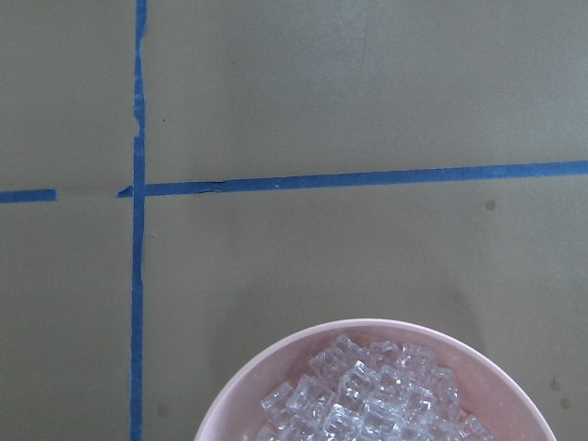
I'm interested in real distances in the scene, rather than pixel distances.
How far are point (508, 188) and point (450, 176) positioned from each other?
0.144 feet

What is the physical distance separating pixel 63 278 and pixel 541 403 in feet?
1.251

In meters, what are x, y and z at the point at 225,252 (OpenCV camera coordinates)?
(-0.055, 0.025, 0.342)

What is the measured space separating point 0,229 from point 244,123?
227 mm

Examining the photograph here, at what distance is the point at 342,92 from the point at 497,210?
5.92 inches

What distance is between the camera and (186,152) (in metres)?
0.353

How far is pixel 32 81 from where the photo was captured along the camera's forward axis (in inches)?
14.69

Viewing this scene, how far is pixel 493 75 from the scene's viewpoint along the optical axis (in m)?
0.332

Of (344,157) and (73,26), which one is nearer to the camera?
(344,157)

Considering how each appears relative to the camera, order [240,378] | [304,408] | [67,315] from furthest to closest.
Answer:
[67,315] → [304,408] → [240,378]

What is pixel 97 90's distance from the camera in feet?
1.200

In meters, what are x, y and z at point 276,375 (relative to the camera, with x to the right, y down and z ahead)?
(-0.012, 0.102, 0.282)

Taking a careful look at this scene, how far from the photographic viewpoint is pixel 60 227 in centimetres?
35.9

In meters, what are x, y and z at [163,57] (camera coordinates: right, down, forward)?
(-0.110, -0.138, 0.362)

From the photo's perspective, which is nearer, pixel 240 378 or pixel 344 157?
pixel 240 378

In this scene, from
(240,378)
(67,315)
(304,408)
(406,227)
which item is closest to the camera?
(240,378)

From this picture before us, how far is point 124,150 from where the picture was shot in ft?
1.176

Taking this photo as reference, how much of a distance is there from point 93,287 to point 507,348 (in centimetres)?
32.5

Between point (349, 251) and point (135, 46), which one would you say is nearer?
point (349, 251)

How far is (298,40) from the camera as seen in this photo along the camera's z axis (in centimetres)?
35.1

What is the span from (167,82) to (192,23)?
0.054 metres

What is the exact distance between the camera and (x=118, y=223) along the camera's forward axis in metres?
0.354

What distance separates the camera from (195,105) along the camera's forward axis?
0.355 metres
